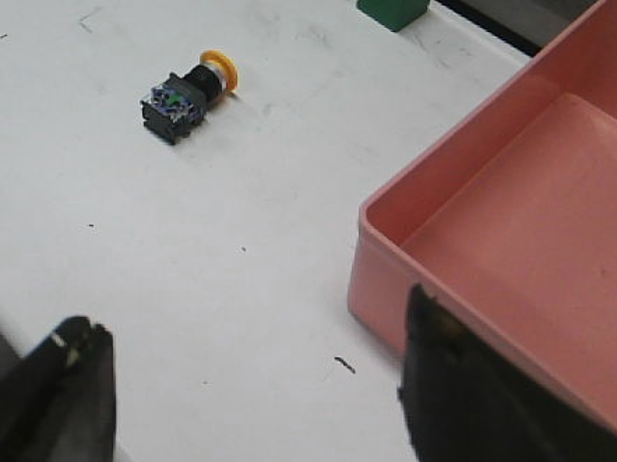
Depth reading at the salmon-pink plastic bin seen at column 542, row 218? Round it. Measured from the camera, the salmon-pink plastic bin is 20 in away.
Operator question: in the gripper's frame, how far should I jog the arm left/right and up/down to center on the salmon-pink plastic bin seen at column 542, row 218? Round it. The sideways and vertical offset from the gripper's axis to the salmon-pink plastic bin seen at column 542, row 218 is 8 in to the right and 5 in down.
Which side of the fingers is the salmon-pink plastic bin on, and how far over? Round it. With respect to the gripper tips, the lateral displacement of the salmon-pink plastic bin is 8 in to the right.
